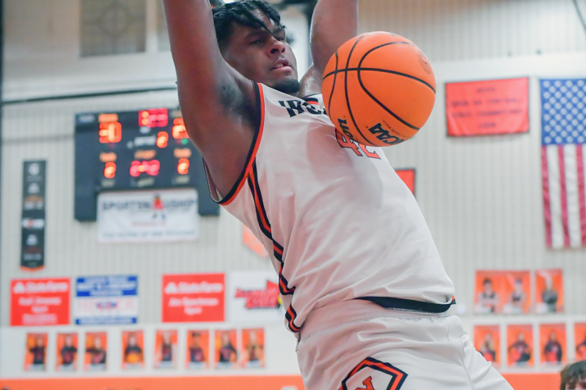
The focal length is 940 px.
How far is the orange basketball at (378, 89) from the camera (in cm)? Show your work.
Edge pixels: (378, 31), (378, 146)
Actual size ~ 28.4 cm
Size in pixels = 146 - 31 = 115 px
Distance = focal length * actual size / size in pixels = 940 * 28.4 / 115 = 232.1 cm
